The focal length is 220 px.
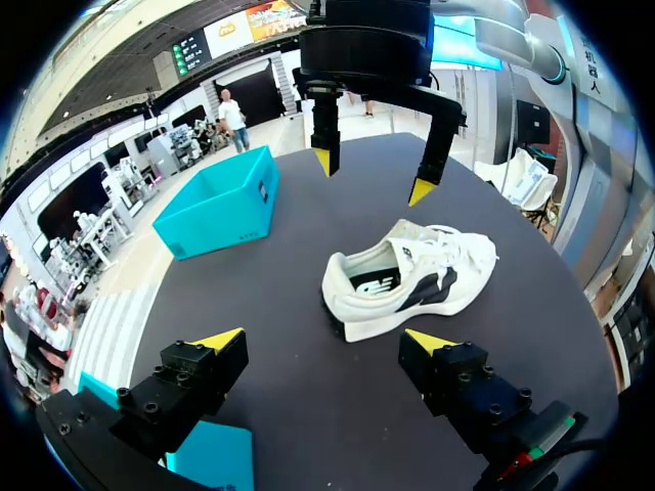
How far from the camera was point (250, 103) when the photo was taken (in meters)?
5.80

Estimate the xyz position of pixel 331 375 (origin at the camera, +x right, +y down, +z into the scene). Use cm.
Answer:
(0.8, 16.5, 25.1)

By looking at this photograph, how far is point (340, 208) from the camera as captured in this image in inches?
20.72

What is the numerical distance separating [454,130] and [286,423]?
0.35 meters

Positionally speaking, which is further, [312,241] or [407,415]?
[312,241]

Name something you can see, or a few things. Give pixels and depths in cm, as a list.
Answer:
- shoe (409, 281): 22.8 cm

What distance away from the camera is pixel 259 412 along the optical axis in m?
0.22

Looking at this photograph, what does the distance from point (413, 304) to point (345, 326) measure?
94mm

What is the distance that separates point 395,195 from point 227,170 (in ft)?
1.97

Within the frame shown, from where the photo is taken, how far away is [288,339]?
1.000ft

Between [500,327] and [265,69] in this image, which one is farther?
[265,69]

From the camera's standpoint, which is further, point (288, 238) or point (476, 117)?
point (476, 117)

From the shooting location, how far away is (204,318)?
359mm

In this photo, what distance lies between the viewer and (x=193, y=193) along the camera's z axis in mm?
646

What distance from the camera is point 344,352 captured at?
0.897 ft

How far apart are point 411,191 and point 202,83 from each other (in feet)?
26.90

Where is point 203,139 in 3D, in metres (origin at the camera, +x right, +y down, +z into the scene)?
(-3.923, -3.569, 5.485)

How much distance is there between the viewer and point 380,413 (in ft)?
0.66
